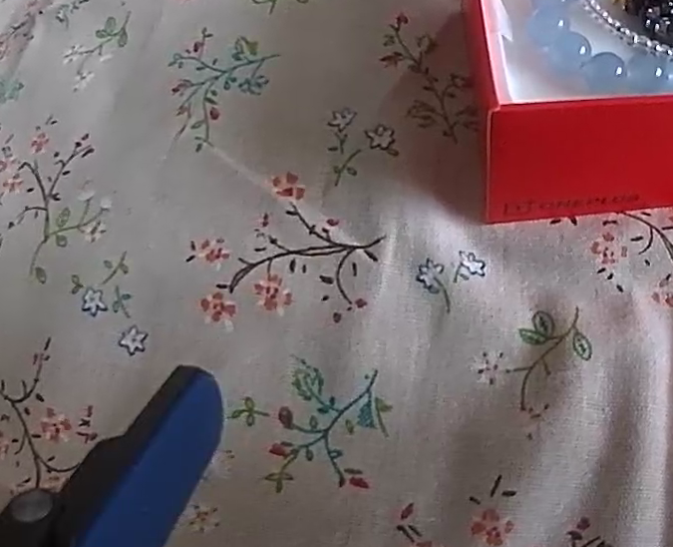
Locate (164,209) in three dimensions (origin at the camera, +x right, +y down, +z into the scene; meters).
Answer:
(-0.058, -0.020, 0.199)

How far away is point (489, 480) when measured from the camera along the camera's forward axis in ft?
0.502

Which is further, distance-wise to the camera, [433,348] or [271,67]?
[271,67]

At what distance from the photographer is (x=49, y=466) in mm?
176

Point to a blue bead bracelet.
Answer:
(581, 52)

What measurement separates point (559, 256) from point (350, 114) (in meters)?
0.081

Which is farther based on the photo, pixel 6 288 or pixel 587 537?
pixel 6 288

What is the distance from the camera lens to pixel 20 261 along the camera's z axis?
206 millimetres

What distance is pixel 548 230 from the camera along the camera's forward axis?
0.574ft

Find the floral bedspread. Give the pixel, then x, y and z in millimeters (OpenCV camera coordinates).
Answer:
(202, 72), at (-52, -73, 218)

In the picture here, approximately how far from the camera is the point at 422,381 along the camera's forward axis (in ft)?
0.547

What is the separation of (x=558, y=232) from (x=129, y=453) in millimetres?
137

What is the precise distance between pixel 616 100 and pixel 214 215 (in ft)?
0.412

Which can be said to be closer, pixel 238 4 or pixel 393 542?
pixel 393 542

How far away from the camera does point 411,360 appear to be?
0.555 feet

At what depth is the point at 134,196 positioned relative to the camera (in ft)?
0.670

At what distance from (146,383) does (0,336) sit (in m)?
0.067

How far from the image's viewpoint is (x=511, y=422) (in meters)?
0.158

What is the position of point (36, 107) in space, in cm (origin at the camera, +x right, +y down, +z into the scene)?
(-13.5, -6.7, 24.0)
